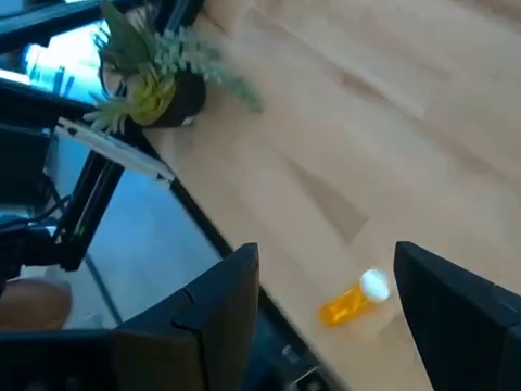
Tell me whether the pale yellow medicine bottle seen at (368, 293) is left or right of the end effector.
Right.
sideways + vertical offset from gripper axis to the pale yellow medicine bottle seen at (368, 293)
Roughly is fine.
Right 2 inches, down 5 inches.
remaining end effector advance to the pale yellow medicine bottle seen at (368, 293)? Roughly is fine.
6 inches.
